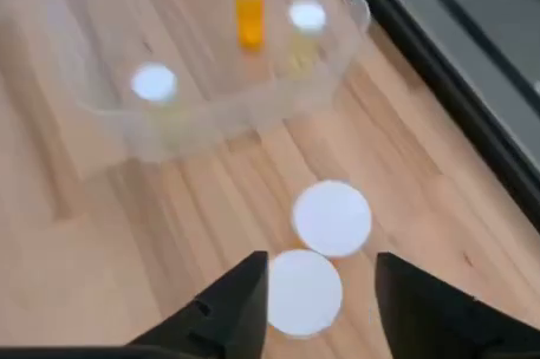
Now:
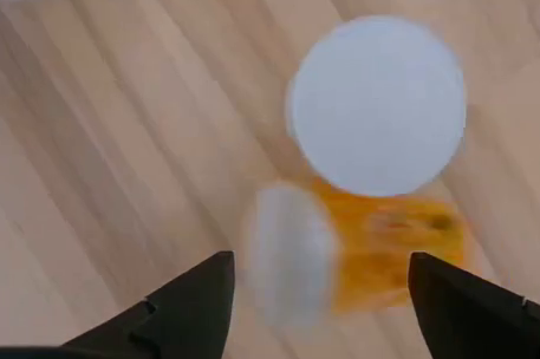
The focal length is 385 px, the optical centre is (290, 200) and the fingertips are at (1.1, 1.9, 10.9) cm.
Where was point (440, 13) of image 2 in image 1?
[369, 185]
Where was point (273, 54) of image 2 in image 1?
[281, 197]
